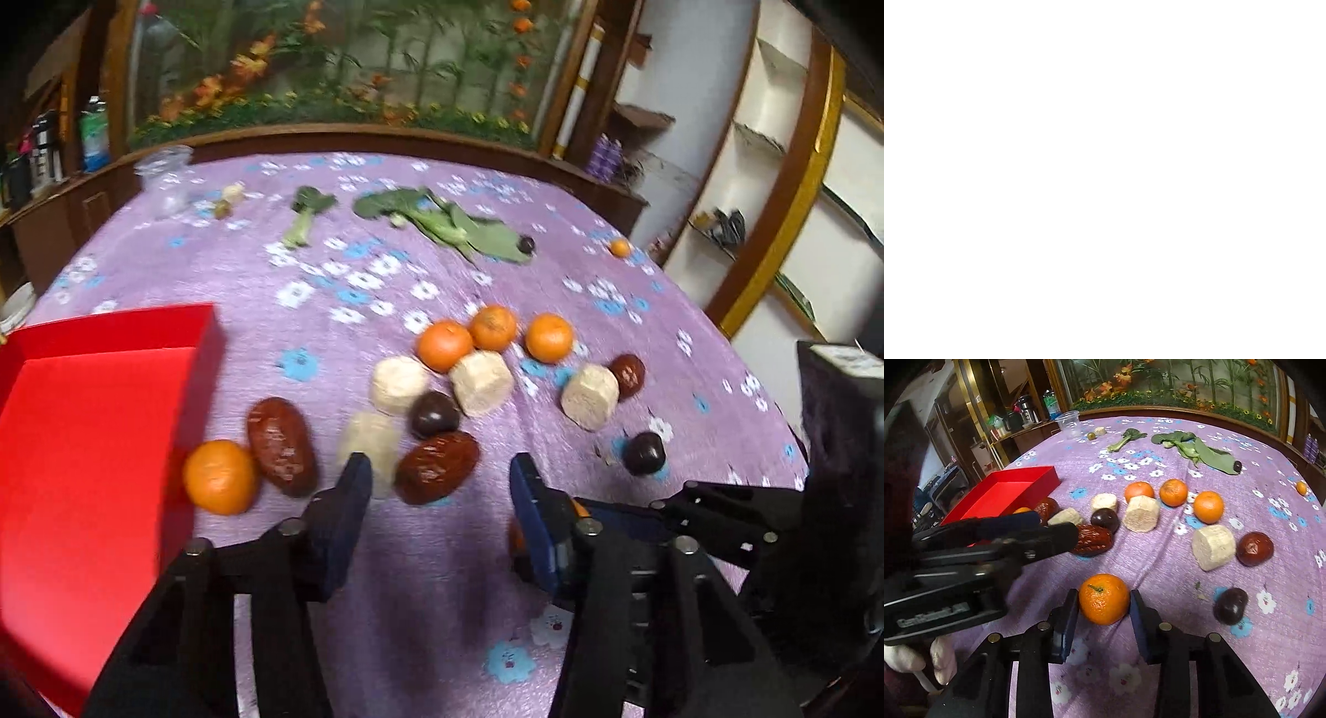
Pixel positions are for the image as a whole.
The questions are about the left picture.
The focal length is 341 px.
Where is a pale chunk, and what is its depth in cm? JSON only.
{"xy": [372, 442], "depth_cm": 15.8}
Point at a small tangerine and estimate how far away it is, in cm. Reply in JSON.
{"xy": [620, 247], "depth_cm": 44.3}
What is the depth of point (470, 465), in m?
0.151
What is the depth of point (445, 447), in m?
0.147
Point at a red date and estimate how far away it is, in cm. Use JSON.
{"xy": [437, 467], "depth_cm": 14.1}
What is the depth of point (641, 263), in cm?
46.3
